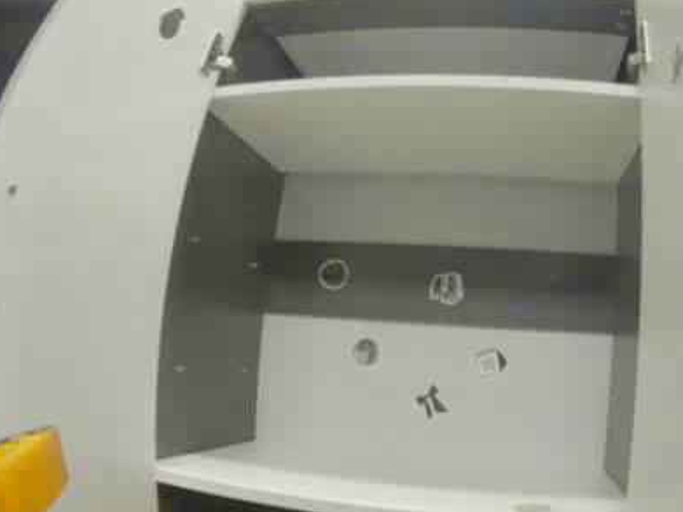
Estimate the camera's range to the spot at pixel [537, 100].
0.544 meters
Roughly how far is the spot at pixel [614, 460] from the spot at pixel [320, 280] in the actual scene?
0.486 meters
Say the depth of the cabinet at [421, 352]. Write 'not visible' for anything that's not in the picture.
0.737 meters
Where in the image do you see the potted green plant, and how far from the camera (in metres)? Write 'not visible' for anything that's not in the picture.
not visible
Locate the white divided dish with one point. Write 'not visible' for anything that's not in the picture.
not visible
